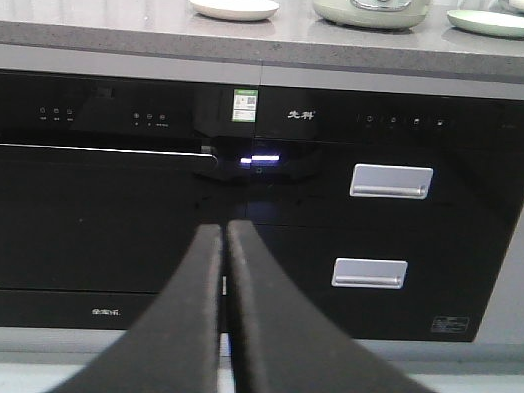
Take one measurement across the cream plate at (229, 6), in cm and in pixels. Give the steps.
Real size ≈ 17.6 cm
Opposite edges: (191, 4), (275, 10)
Size in pixels = √((275 - 191)² + (10 - 4)²) = 84 px
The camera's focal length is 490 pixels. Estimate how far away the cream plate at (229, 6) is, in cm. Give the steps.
Depth = focal length × real size / size in pixels = 490 × 17.6 / 84 = 102.7 cm
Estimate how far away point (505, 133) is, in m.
0.989
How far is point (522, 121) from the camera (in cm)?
98.0
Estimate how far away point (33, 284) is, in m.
1.099
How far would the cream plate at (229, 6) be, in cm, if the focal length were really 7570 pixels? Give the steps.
Depth = focal length × real size / size in pixels = 7570 × 17.6 / 84 = 1586.1 cm
